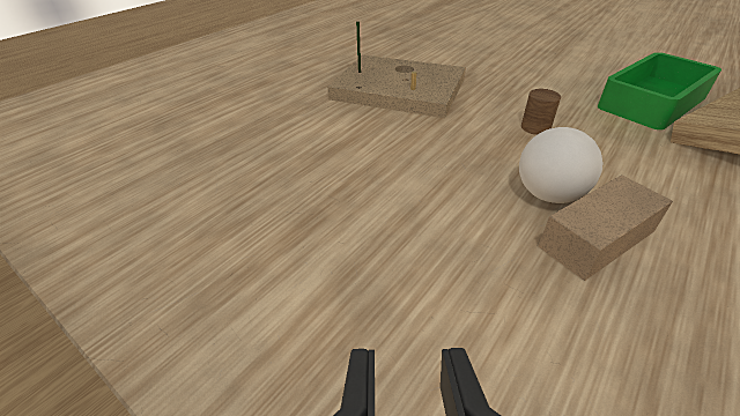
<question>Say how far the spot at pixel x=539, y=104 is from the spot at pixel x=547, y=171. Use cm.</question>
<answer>14.0 centimetres</answer>
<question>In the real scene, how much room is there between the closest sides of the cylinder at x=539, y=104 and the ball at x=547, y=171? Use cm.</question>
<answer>7.8 centimetres</answer>
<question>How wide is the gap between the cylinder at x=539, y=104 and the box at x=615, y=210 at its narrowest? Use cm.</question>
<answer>12.6 centimetres</answer>
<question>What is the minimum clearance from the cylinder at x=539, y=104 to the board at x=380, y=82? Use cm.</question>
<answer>8.9 centimetres</answer>
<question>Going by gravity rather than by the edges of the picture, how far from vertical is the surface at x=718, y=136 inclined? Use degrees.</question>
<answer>0 deg</answer>
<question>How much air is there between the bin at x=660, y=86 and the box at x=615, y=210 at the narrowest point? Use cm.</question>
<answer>17.5 centimetres</answer>
